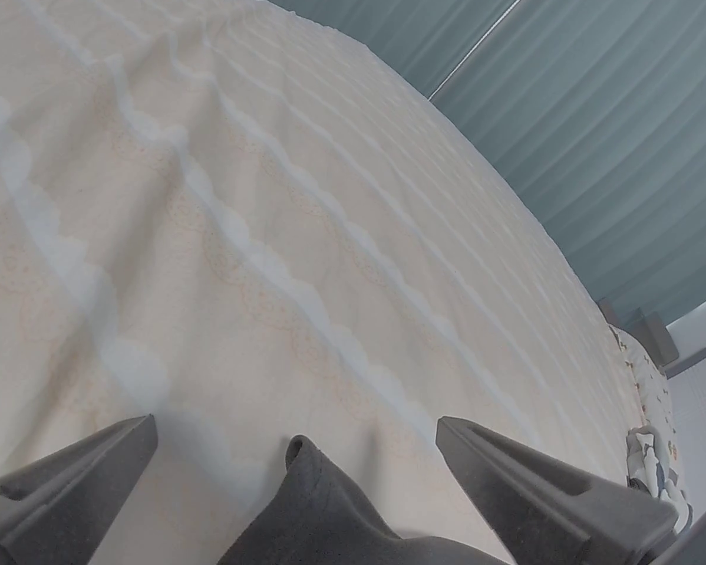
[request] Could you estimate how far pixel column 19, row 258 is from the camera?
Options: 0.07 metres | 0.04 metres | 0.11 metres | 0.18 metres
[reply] 0.07 metres
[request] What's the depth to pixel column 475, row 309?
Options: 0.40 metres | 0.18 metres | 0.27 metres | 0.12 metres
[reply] 0.27 metres
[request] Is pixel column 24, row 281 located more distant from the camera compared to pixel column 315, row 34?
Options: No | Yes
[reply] No
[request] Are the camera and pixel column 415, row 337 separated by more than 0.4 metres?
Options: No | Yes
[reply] No
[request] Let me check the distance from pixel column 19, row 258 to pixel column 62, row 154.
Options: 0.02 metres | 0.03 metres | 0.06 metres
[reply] 0.06 metres
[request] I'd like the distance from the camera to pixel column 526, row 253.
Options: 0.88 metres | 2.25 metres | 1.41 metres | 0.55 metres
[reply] 0.55 metres
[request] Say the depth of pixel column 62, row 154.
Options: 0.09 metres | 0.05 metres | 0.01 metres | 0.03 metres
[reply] 0.09 metres
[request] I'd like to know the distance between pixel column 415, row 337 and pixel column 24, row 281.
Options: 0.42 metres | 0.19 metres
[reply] 0.19 metres
